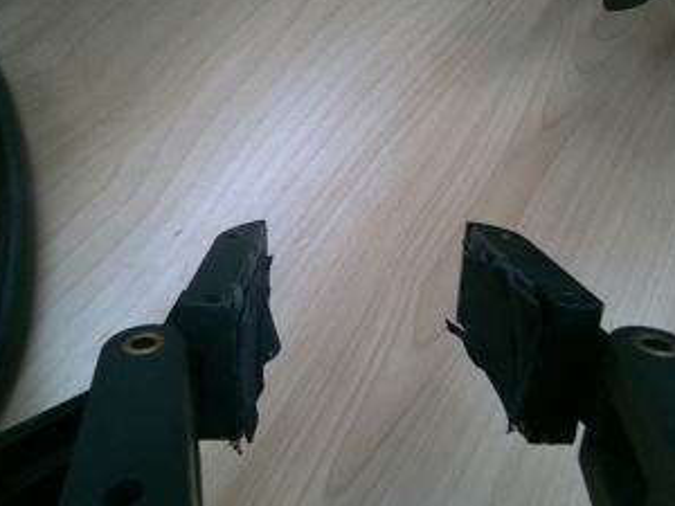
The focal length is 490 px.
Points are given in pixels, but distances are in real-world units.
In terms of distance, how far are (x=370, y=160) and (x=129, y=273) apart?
10.5 cm

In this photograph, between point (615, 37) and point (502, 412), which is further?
point (615, 37)

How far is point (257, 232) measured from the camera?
0.339 ft

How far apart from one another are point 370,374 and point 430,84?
0.137 m

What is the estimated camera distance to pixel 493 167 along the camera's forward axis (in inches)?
8.62

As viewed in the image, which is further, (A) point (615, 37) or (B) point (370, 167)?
(A) point (615, 37)

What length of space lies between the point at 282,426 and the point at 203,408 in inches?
3.50

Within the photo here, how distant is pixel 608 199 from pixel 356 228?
0.122 meters

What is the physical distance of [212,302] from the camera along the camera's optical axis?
0.075 m

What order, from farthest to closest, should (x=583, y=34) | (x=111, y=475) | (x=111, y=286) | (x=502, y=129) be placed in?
(x=583, y=34) → (x=502, y=129) → (x=111, y=286) → (x=111, y=475)

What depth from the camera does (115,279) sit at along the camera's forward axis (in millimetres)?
165

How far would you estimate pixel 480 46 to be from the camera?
0.245m

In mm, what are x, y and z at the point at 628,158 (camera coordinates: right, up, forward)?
(140, 45, 239)

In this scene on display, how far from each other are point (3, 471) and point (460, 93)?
0.223 m

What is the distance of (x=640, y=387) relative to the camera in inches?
2.48

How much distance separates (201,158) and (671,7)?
28.8cm

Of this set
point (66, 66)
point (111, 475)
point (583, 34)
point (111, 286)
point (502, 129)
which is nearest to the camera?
point (111, 475)

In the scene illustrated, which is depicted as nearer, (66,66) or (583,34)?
(66,66)

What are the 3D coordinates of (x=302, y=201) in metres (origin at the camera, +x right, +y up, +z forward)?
(-0.014, 0.020, 0.192)

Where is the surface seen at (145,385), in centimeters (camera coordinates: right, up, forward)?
(-2.5, -1.7, 6.2)

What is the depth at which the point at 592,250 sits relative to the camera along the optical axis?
0.215m

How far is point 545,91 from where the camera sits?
0.243 metres

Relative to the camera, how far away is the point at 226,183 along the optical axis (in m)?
0.187
